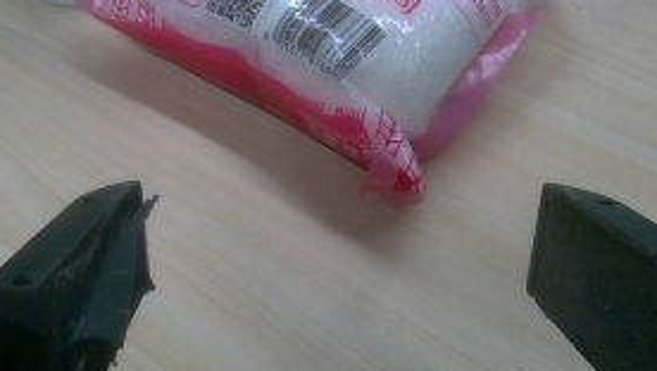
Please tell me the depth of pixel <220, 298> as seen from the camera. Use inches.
~5.7 in.

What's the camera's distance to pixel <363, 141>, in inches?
~5.7 in.

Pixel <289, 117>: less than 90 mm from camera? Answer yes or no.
No.

